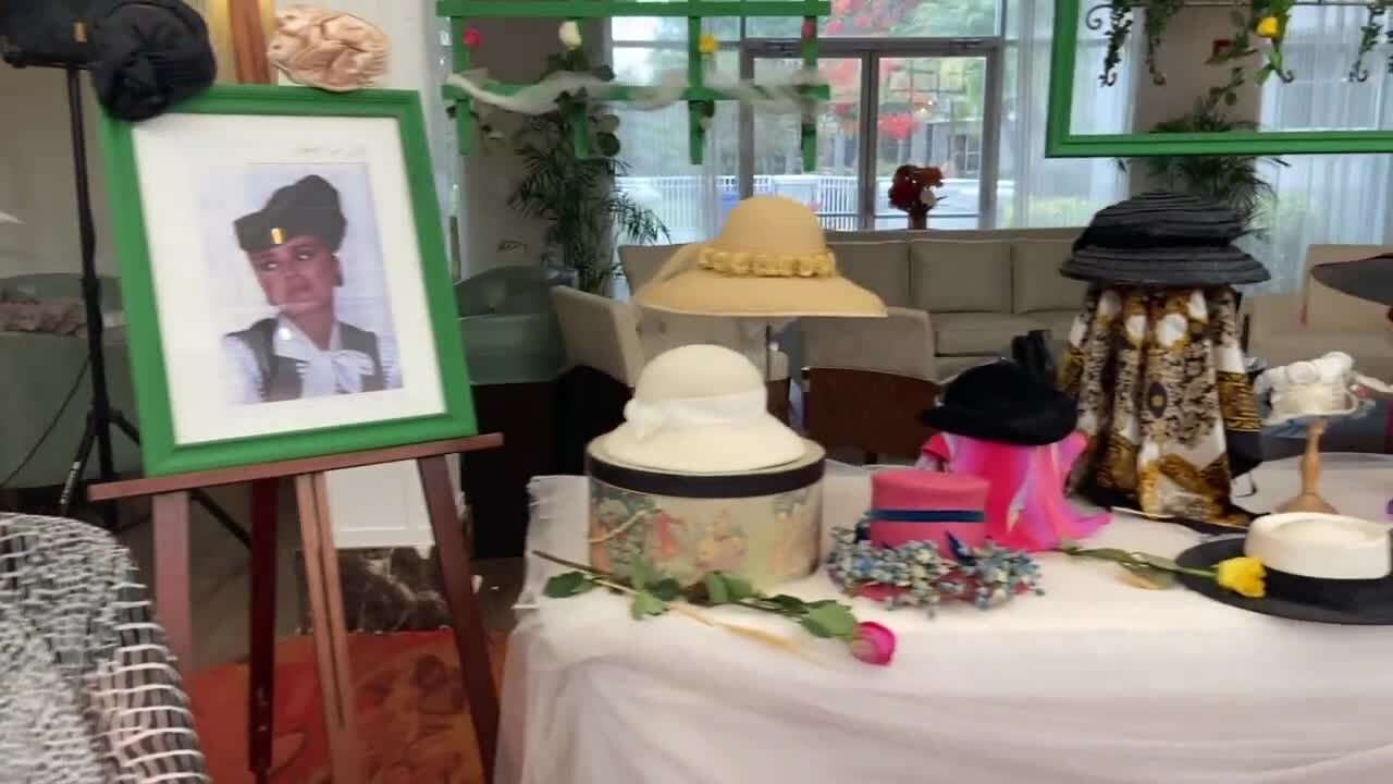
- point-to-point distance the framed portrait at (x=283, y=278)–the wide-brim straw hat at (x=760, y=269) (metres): 0.80
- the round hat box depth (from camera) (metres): 2.57
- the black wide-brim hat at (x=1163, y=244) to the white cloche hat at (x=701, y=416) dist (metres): 0.88
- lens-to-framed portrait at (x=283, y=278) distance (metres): 2.86
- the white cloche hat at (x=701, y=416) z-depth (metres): 2.62
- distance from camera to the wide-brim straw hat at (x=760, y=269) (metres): 2.90
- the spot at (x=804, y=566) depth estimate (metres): 2.68
